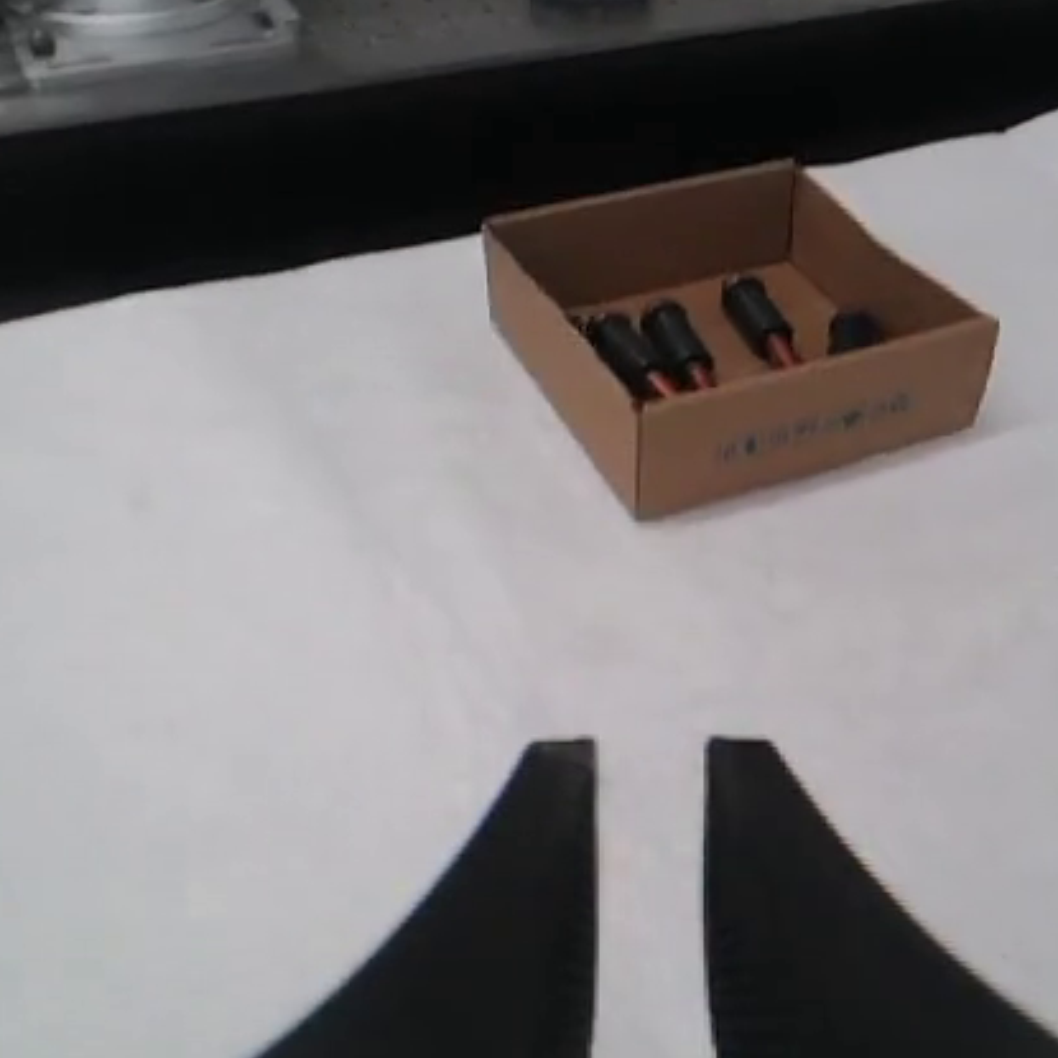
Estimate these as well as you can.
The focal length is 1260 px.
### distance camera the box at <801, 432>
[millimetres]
448

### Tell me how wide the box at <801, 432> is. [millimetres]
166

